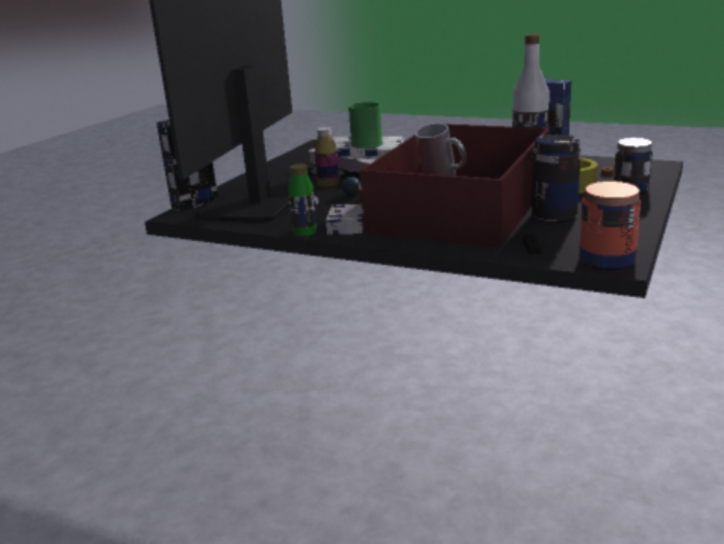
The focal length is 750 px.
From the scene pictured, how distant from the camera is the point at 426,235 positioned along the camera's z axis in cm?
133.7

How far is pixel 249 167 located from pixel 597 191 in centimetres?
71.0

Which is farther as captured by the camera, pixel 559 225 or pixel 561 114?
pixel 561 114

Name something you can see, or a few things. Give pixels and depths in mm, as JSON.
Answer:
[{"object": "mug", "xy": [438, 150], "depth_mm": 1464}, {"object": "box", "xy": [344, 220], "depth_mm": 1381}, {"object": "bottle", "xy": [326, 158], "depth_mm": 1650}, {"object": "jar", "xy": [609, 226], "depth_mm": 1136}]

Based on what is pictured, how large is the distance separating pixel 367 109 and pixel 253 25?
0.996 ft

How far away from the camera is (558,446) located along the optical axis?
2.096 metres

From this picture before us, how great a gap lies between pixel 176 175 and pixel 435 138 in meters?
0.531

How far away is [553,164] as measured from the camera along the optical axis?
1328 mm

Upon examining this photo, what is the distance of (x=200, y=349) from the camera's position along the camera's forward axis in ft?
9.063

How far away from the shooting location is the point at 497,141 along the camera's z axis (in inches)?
63.06

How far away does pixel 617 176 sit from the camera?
1.499 m

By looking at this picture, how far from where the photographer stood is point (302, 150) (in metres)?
1.983

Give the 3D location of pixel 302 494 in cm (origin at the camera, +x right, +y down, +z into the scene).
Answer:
(-15.7, 58.6, 199.1)

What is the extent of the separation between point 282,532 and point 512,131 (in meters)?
1.110

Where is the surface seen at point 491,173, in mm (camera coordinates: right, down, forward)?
(283, -216, 1635)

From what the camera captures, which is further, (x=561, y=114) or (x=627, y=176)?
(x=561, y=114)

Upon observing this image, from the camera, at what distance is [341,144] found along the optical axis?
1762 mm

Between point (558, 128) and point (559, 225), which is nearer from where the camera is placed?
point (559, 225)
